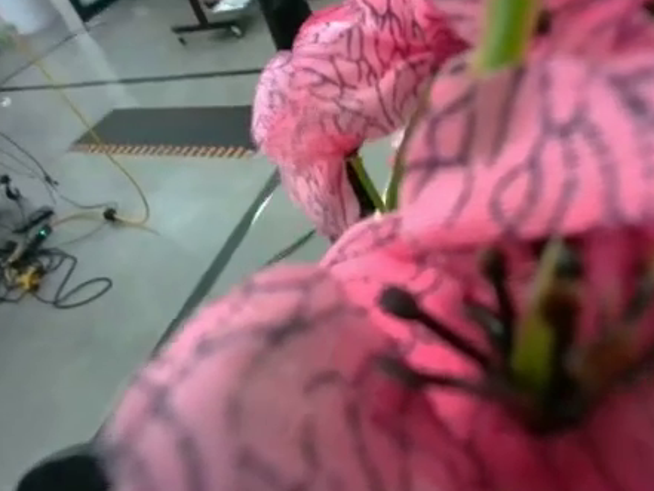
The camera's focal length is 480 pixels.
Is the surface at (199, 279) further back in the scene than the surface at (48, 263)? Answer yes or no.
No
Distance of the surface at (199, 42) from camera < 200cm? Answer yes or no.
No
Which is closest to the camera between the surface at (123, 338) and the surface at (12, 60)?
The surface at (123, 338)
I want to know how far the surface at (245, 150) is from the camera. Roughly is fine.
253cm
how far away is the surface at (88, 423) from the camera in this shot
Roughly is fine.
163cm
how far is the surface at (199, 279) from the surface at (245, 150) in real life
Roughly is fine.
85cm
